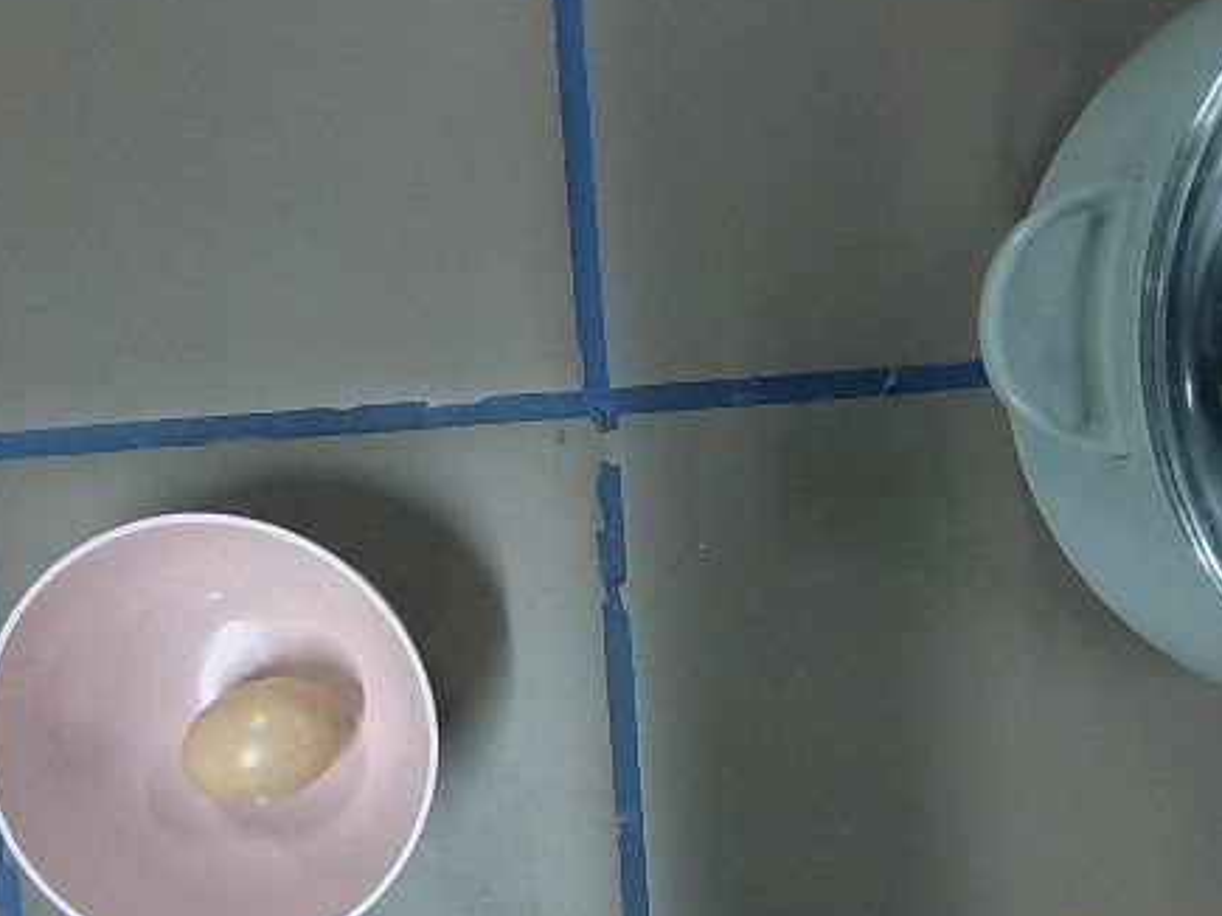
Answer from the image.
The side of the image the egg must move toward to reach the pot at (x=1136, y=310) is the right.
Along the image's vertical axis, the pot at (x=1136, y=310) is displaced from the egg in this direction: up.
